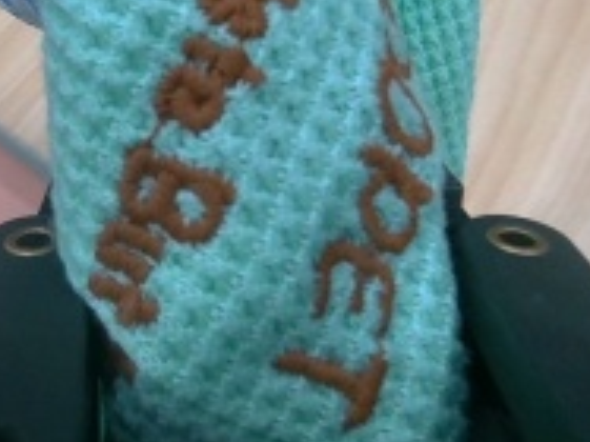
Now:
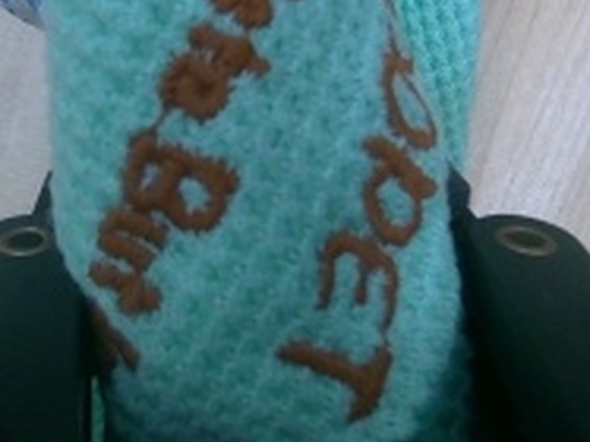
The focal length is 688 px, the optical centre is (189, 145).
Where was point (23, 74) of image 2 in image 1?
hidden
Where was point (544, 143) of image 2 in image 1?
out of view
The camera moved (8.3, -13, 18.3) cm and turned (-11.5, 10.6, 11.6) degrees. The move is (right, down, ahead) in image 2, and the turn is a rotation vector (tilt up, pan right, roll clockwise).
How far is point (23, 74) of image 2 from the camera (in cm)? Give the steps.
In image 1: hidden, so can't triangulate
Depth ≈ 14.0 cm
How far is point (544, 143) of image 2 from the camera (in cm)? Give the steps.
In image 1: out of view, so can't triangulate
Depth ≈ 12.9 cm
